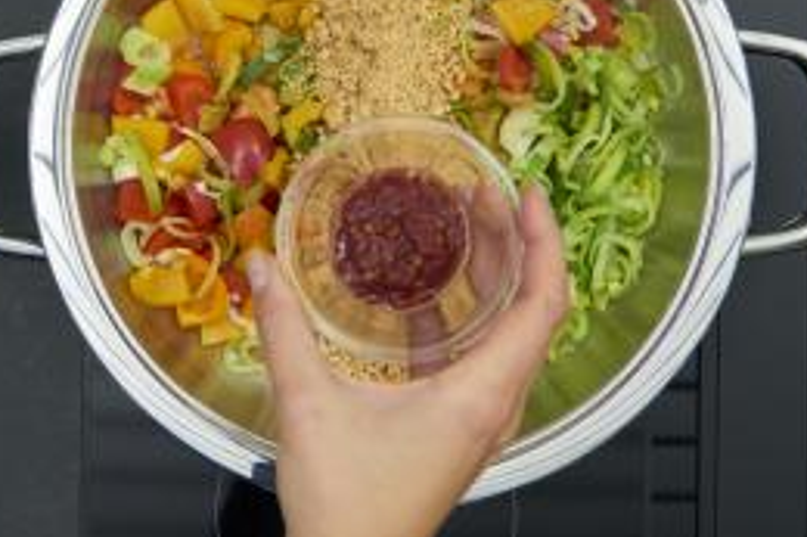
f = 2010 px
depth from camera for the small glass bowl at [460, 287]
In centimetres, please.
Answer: 83.6 cm
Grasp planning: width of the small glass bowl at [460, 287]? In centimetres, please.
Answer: 10.3 cm
